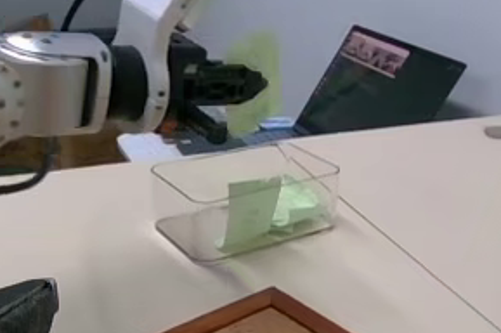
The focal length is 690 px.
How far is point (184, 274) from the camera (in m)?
0.543
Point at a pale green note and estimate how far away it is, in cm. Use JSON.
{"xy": [252, 198], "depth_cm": 57.1}
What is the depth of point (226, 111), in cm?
51.6
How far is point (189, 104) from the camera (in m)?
0.477
